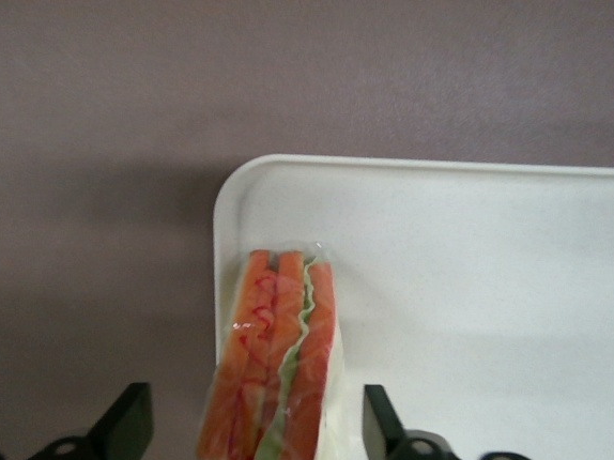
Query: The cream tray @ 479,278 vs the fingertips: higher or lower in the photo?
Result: Higher.
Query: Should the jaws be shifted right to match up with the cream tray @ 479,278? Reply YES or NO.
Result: YES.
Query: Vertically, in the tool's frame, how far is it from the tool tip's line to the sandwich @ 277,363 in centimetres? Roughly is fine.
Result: Up 1 cm.
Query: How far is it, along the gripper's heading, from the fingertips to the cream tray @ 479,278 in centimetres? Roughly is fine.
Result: 6 cm.
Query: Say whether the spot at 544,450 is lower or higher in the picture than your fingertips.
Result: Lower.
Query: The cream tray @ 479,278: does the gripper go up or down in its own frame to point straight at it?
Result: Up.
